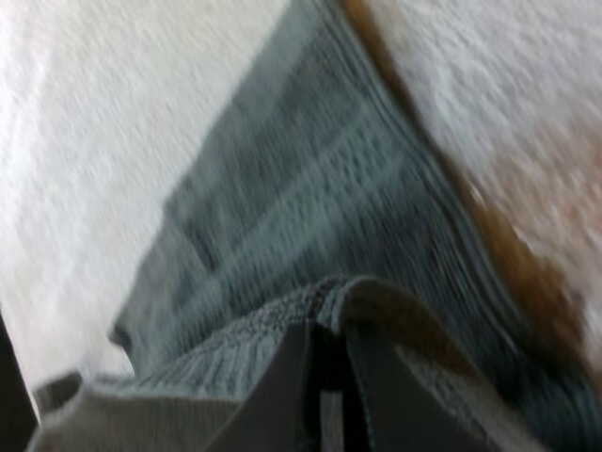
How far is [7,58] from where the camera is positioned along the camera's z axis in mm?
459

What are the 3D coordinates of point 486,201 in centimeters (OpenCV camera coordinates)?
(5.0, -0.9, 16.1)

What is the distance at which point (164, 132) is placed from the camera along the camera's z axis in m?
0.296

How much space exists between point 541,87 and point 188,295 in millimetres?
228

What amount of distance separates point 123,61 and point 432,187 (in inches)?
8.12

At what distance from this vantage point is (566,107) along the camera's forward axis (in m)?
0.139

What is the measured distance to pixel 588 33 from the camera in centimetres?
13.4

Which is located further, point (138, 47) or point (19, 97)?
point (19, 97)

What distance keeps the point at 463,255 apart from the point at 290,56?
98 mm

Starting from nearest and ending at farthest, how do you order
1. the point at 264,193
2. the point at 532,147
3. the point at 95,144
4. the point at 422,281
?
1. the point at 532,147
2. the point at 422,281
3. the point at 264,193
4. the point at 95,144

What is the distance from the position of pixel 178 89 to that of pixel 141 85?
0.111 ft

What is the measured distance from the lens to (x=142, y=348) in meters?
0.379

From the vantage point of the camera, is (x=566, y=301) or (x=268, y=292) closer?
(x=566, y=301)

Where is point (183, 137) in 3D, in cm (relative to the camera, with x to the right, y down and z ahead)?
(-6.1, -4.8, 28.3)

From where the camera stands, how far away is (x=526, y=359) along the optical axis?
0.542 ft

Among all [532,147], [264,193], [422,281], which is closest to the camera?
[532,147]

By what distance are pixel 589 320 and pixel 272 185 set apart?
0.448ft

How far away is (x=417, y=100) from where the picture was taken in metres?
0.173

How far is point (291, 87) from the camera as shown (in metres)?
0.217

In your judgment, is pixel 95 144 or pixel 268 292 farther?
pixel 95 144

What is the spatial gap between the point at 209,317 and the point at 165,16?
0.500 ft

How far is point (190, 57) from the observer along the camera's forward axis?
0.867 ft

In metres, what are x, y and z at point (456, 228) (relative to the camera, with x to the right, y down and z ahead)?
(0.045, -0.002, 0.173)
